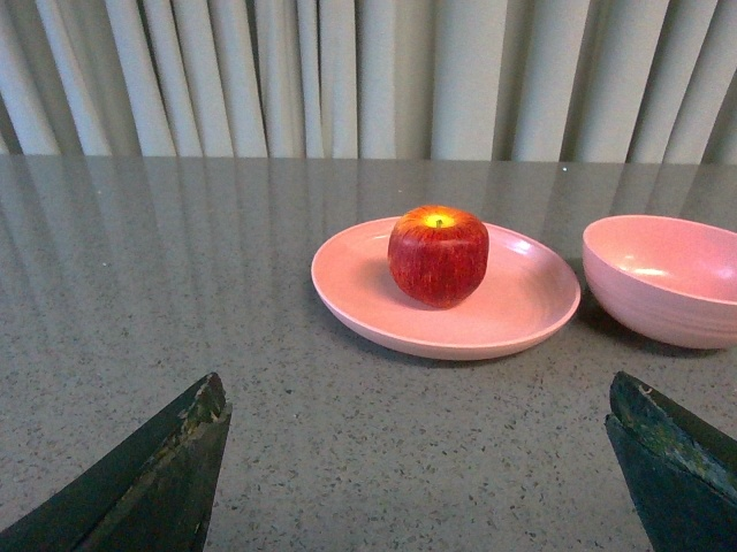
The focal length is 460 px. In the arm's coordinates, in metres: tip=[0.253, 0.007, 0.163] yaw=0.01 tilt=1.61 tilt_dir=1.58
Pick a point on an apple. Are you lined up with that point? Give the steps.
Apple: at (439, 244)
Where the gripper would land if lowered straight down: below the image
Gap right in the image ≈ 0.040 m
Gap up in the image ≈ 0.196 m
Image right, in the arm's axes = (cos(yaw), sin(yaw)) = (cos(0.01), sin(0.01)) = (1.000, 0.010)
Image up, in the arm's axes = (-sin(yaw), cos(yaw)) = (-0.010, 1.000)
Move = gap right × image right + gap up × image up = 0.040 × (1.000, 0.010) + 0.196 × (-0.010, 1.000) = (0.038, 0.196) m
New position = tip + move = (0.253, 0.007) + (0.038, 0.196) = (0.291, 0.203) m
Length of the move = √(0.038² + 0.196²) = 0.200 m
Lined up (within 0.02 m)? 0.200 ≥ 0.02, so no
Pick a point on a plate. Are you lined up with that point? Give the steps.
Plate: at (527, 293)
Where the gripper would land if lowered straight down: below the image
Gap right in the image ≈ 0.118 m
Gap up in the image ≈ 0.226 m
Image right, in the arm's axes = (cos(yaw), sin(yaw)) = (cos(0.01), sin(0.01)) = (1.000, 0.010)
Image up, in the arm's axes = (-sin(yaw), cos(yaw)) = (-0.010, 1.000)
Move = gap right × image right + gap up × image up = 0.118 × (1.000, 0.010) + 0.226 × (-0.010, 1.000) = (0.116, 0.227) m
New position = tip + move = (0.253, 0.007) + (0.116, 0.227) = (0.369, 0.234) m
Length of the move = √(0.116² + 0.227²) = 0.255 m
Lined up (within 0.02 m)? 0.255 ≥ 0.02, so no
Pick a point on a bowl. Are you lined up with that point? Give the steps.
Bowl: at (661, 273)
Where the gripper would land if lowered straight down: below the image
Gap right in the image ≈ 0.234 m
Gap up in the image ≈ 0.250 m
Image right, in the arm's axes = (cos(yaw), sin(yaw)) = (cos(0.01), sin(0.01)) = (1.000, 0.010)
Image up, in the arm's axes = (-sin(yaw), cos(yaw)) = (-0.010, 1.000)
Move = gap right × image right + gap up × image up = 0.234 × (1.000, 0.010) + 0.250 × (-0.010, 1.000) = (0.232, 0.252) m
New position = tip + move = (0.253, 0.007) + (0.232, 0.252) = (0.485, 0.259) m
Length of the move = √(0.232² + 0.252²) = 0.343 m
Lined up (within 0.02 m)? 0.343 ≥ 0.02, so no
